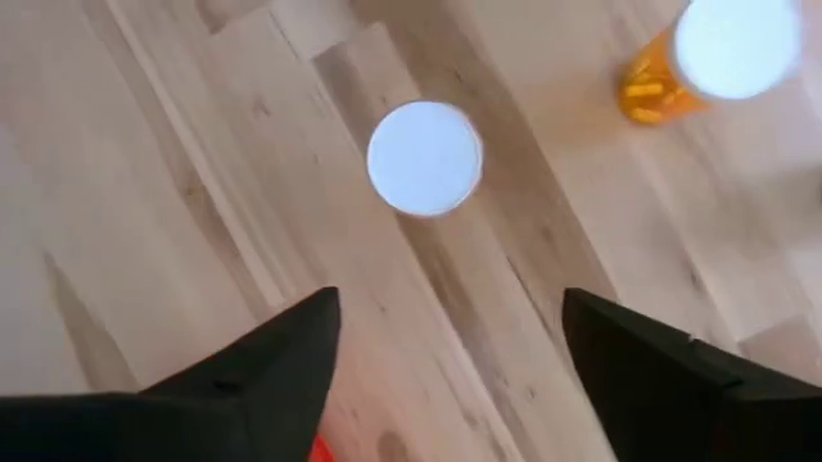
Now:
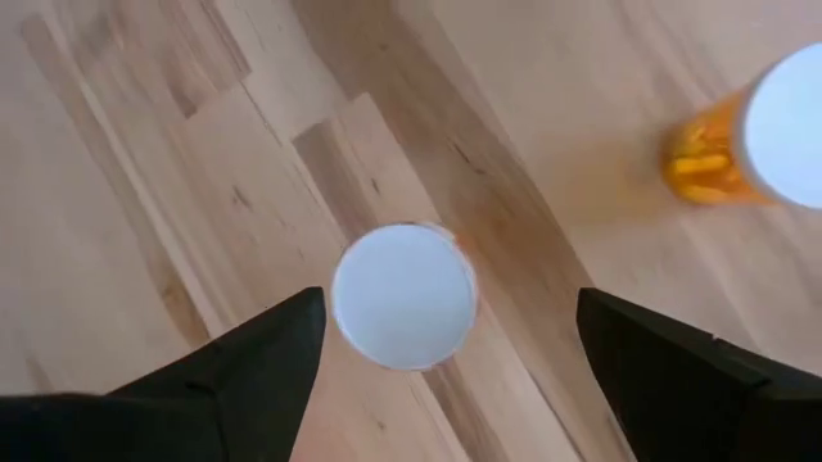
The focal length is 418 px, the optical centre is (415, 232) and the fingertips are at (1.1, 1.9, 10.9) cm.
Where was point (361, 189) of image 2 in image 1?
[372, 104]
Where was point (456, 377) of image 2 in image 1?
[446, 260]
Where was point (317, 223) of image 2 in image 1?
[332, 132]
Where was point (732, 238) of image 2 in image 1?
[665, 152]
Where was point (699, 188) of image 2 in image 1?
[643, 110]
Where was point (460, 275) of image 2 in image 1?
[471, 144]
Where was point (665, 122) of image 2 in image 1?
[620, 57]
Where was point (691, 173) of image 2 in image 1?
[638, 96]
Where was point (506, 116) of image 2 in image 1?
[496, 48]
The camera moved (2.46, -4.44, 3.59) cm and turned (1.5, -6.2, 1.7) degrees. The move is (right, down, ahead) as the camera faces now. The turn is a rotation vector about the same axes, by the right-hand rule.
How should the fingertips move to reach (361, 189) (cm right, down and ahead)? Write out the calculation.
Same point in image 1: (372, 104)
Lens distortion: small
With the camera's turn undone = (372, 104) rotated by (-1.5, 6.2, -1.7) degrees = (414, 117)
Disparity in y = 117 - 189 = -72 px
Pixels from centre = 117 - 232 = -115 px
Depth = (focal length * move down - pixels from centre * move ahead) / disparity = (418 * (-4.44) - (-115) * 3.59) / (-72) = (-1855.92 - (-412.85)) / (-72) = -1443.07 / (-72) = 20.0 cm
Right of the camera = (x - centre x) * depth / focal length = (361 - 415) * 20.0 / 418 = -2.6 cm
Down from the camera = (y - centre y) * depth / focal length = (189 - 232) * 20.0 / 418 = -2.1 cm
From the fingertips = (right, down, depth) - fingertips = (-2.6, -2.1, 20.0) - (1.1, 1.9, 10.9) = (-3.7, -4.0, 9.1) cm
Between the fingers? no
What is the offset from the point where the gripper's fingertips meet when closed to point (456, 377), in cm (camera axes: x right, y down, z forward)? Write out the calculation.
Same point in image 1: (446, 260)
Lens distortion: small
With the camera's turn undone = (446, 260) rotated by (-1.5, 6.2, -1.7) degrees = (493, 270)
Disparity in y = 270 - 377 = -107 px
Pixels from centre = 270 - 232 = 38 px
Depth = (focal length * move down - pixels from centre * move ahead) / disparity = (418 * (-4.44) - 38 * 3.59) / (-107) = (-1855.92 - 136.42) / (-107) = -1992.34 / (-107) = 18.6 cm
Right of the camera = (x - centre x) * depth / focal length = (456 - 415) * 18.6 / 418 = 1.8 cm
Down from the camera = (y - centre y) * depth / focal length = (377 - 232) * 18.6 / 418 = 6.5 cm
From the fingertips = (right, down, depth) - fingertips = (1.8, 6.5, 18.6) - (1.1, 1.9, 10.9) = (0.7, 4.6, 7.7) cm
Between the fingers? no
